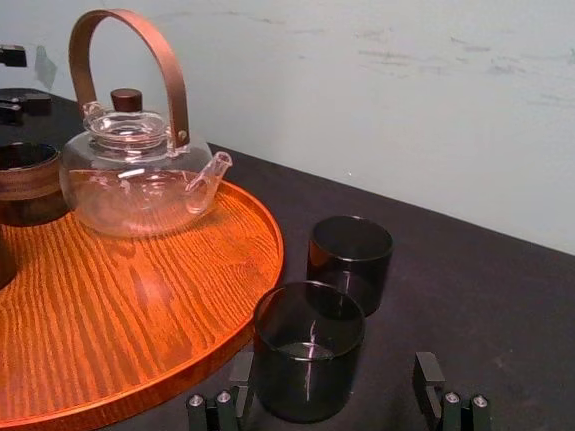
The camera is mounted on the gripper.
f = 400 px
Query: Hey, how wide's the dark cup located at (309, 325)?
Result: Roughly 0.057 metres.
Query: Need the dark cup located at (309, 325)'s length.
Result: Around 0.084 metres, longest side.
